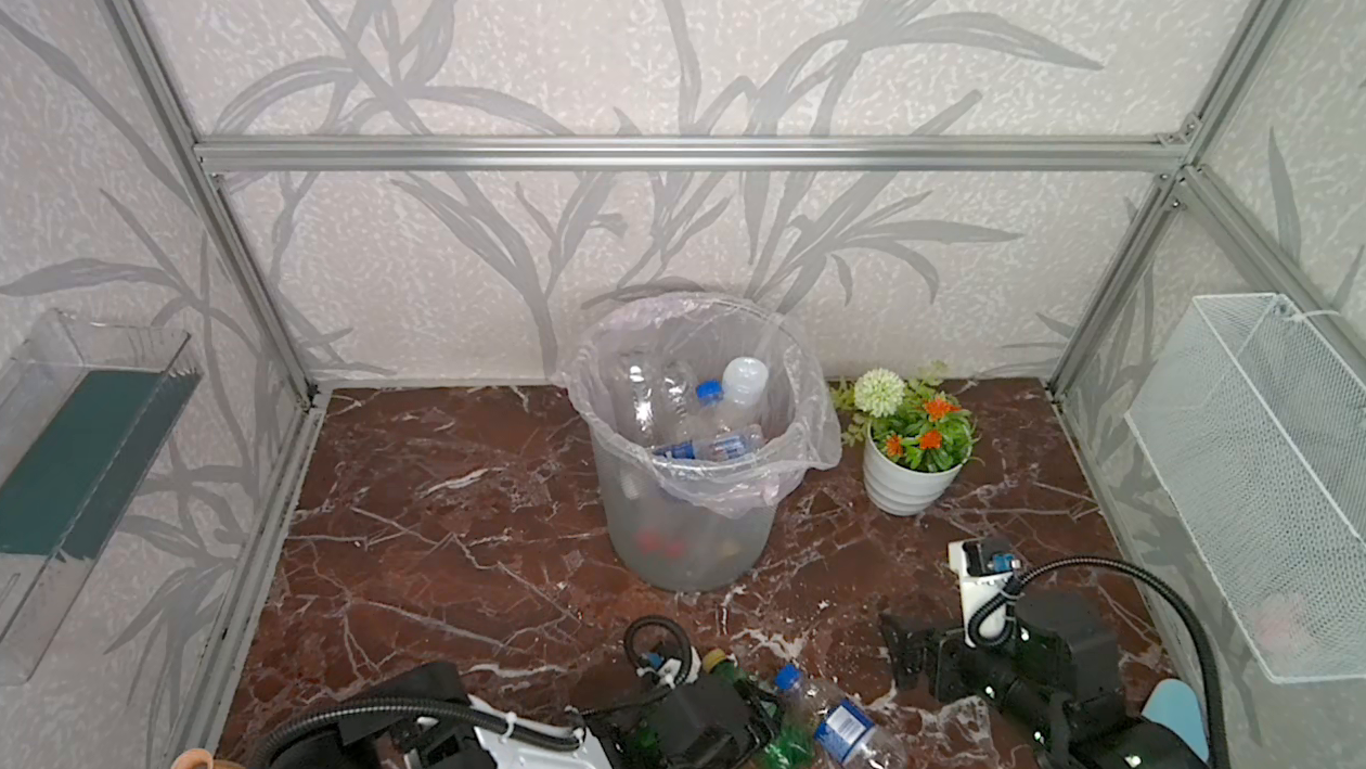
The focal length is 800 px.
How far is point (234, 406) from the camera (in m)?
1.096
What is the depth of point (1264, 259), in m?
0.840
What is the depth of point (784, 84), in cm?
92.2
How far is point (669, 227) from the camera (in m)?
1.065
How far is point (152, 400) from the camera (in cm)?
71.5
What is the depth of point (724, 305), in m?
0.927
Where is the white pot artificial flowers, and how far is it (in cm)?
(918, 438), 97.3 cm
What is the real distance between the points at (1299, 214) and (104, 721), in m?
1.354
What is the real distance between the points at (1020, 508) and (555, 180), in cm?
75.5
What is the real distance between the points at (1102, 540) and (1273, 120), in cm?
51.8
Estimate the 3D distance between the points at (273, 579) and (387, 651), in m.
0.194
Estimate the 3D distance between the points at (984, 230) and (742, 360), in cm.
40.7
